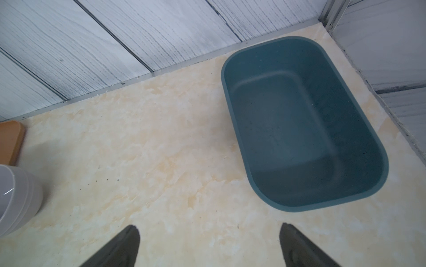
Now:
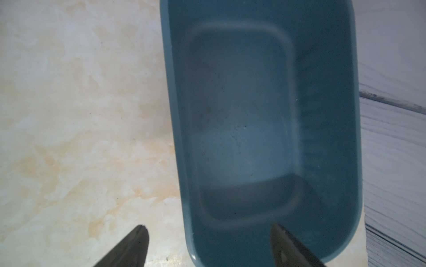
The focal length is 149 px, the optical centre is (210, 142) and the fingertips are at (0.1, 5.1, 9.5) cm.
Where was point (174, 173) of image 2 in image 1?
[235, 163]
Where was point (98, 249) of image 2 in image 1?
[193, 215]
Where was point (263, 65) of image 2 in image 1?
[281, 91]
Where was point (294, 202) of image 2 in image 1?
[338, 176]
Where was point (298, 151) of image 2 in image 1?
[326, 137]
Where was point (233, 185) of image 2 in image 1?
[278, 168]
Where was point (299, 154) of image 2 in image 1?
[328, 138]
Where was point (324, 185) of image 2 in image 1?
[354, 152]
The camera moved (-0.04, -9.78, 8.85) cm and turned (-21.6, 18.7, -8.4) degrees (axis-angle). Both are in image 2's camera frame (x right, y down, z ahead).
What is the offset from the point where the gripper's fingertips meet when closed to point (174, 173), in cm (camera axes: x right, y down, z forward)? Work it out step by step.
Same point in image 1: (235, 163)
Lens distortion: small
Corrected for the turn = (235, 163) rotated by (21.6, -18.7, 8.4) degrees = (186, 106)
Parallax in y = 106 - 173 = -67 px
Pixels from centre = 106 - 142 = -36 px
Depth = (focal length × move down - pixels from centre × move ahead) / parallax = (149 × (-9.78) - (-36) × 8.85) / (-67) = (-1457.22 - (-318.6)) / (-67) = -1138.62 / (-67) = 17.0 cm
Right of the camera ≈ -4.1 cm
Down from the camera ≈ 3.3 cm
Offset = (right, down, depth) - fingertips = (-4.1, 3.3, 17.0) - (0.1, 5.1, 9.5) = (-4.2, -1.8, 7.5) cm
Between the fingers? no
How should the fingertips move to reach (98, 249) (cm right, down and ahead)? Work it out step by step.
Same point in image 1: (193, 215)
Lens distortion: small
Corrected for the turn = (193, 215) rotated by (21.6, -18.7, 8.4) degrees = (137, 151)
Parallax in y = 151 - 249 = -98 px
Pixels from centre = 151 - 142 = 9 px
Depth = (focal length × move down - pixels from centre × move ahead) / parallax = (149 × (-9.78) - 9 × 8.85) / (-98) = (-1457.22 - 79.65) / (-98) = -1536.87 / (-98) = 15.7 cm
Right of the camera ≈ -11.8 cm
Down from the camera ≈ 10.4 cm
Offset = (right, down, depth) - fingertips = (-11.8, 10.4, 15.7) - (0.1, 5.1, 9.5) = (-11.9, 5.3, 6.2) cm
Between the fingers? no
